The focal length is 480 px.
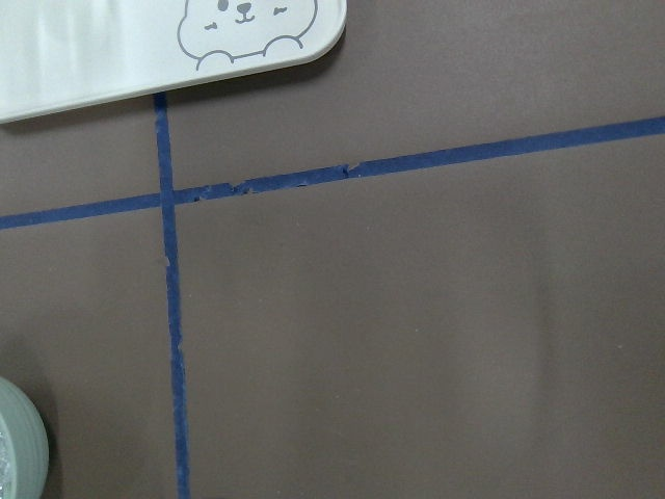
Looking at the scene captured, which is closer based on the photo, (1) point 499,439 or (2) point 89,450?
(1) point 499,439

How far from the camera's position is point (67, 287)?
35.5cm

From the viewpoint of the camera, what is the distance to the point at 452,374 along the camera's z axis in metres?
0.296

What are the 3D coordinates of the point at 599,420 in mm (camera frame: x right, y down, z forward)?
(154, 100, 278)

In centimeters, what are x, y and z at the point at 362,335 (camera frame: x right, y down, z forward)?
(1.8, 5.6, 30.9)

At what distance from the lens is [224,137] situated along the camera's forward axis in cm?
33.8

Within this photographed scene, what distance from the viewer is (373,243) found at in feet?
1.021

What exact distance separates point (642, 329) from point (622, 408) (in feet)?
0.154

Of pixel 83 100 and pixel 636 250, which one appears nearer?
pixel 636 250

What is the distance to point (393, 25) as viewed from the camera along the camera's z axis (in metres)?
0.319

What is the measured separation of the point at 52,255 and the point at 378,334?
0.250m

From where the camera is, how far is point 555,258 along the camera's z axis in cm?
28.8

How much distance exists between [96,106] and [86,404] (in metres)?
0.220

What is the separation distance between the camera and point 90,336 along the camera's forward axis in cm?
34.8

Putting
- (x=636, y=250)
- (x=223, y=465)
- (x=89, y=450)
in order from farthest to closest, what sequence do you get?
(x=89, y=450), (x=223, y=465), (x=636, y=250)

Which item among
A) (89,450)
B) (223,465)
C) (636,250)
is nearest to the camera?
(636,250)

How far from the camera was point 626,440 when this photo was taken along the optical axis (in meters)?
0.274

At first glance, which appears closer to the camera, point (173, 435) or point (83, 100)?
point (173, 435)

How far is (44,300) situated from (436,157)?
303 mm

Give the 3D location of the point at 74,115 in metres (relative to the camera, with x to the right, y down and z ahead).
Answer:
(-0.197, -0.100, 0.365)

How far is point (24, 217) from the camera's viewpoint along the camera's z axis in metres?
0.368

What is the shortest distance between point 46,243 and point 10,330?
0.071 m

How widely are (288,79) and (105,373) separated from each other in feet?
0.804
